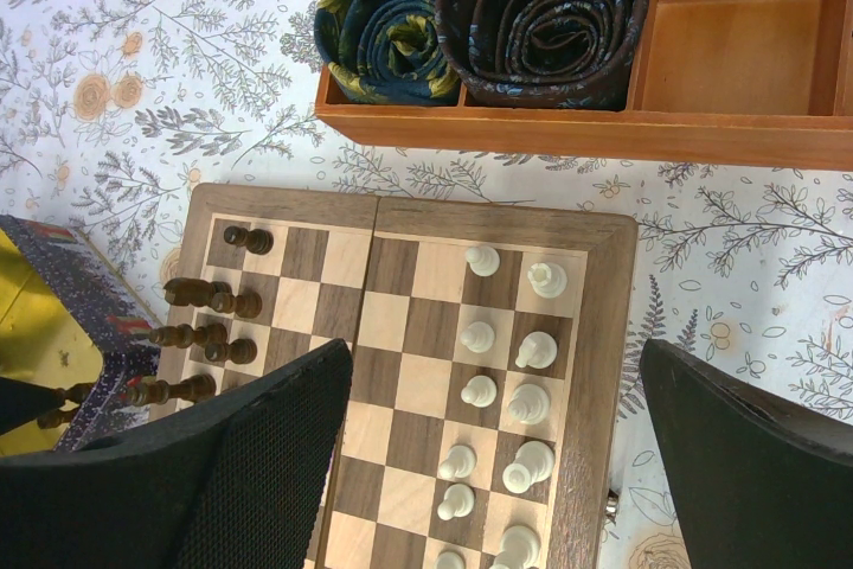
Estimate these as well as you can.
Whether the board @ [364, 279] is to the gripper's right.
No
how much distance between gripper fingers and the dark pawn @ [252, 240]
Approximately 221 mm
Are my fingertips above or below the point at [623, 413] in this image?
Above
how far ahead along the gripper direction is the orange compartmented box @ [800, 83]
Approximately 161 mm
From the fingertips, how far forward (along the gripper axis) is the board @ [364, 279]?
Approximately 108 mm
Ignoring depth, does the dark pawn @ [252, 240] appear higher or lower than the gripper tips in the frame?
Higher
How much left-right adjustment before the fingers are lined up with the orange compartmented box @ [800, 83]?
151 mm right
